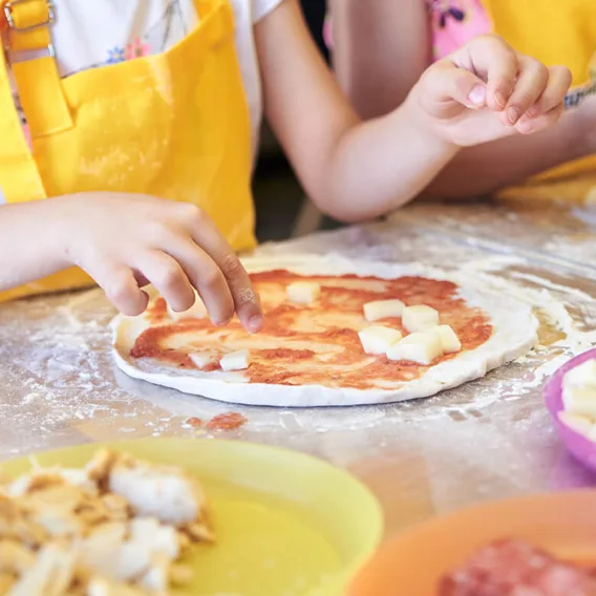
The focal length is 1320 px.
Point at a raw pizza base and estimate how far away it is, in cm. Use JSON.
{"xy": [427, 384], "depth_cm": 72.9}
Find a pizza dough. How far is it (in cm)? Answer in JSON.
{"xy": [326, 338], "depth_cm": 81.6}
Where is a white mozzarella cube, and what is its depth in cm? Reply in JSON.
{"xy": [417, 348], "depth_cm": 76.2}
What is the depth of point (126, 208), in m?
0.777
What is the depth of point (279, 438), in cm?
69.8
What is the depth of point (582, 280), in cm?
91.6
